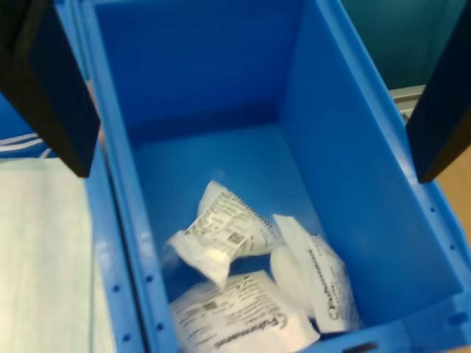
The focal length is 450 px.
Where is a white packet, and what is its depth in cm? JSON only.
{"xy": [322, 268], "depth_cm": 26.1}
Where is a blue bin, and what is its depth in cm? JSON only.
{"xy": [260, 97], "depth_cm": 36.5}
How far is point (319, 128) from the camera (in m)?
0.313
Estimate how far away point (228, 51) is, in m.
0.314
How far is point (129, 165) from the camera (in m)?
0.208
